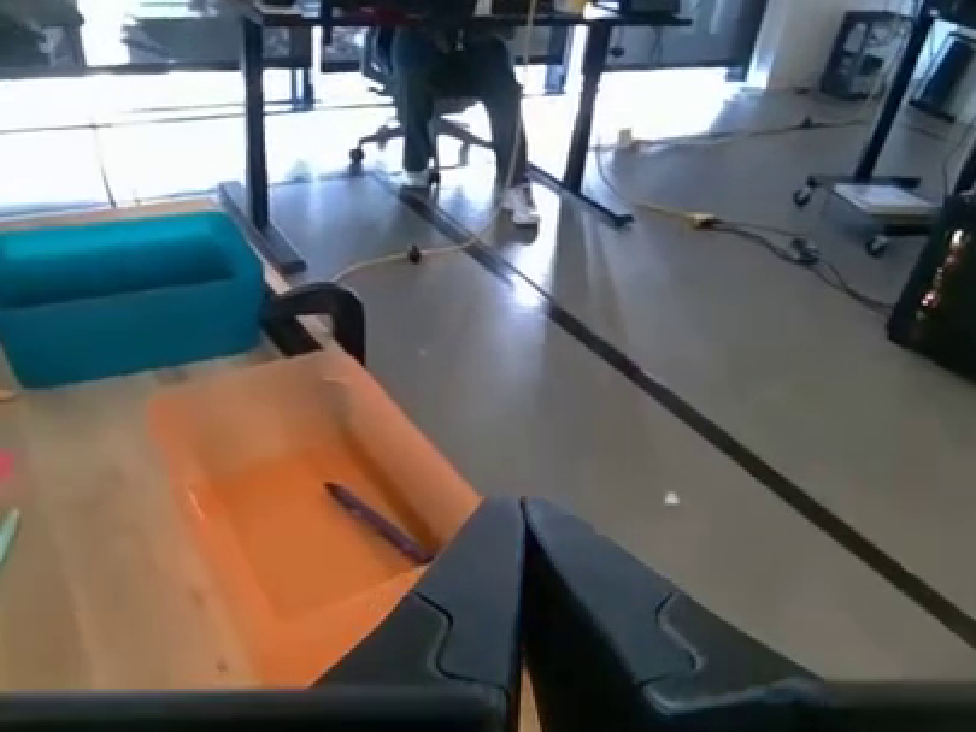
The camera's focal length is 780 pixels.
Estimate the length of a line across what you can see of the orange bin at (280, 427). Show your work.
Actual size ~ 13.4 cm
Edge pixels: (204, 552), (430, 443)
Apparent size = sqrt((430 - 204)**2 + (552 - 443)**2) = 251 px
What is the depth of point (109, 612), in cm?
39.7
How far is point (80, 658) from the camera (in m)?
0.373
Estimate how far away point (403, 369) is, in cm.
218.2
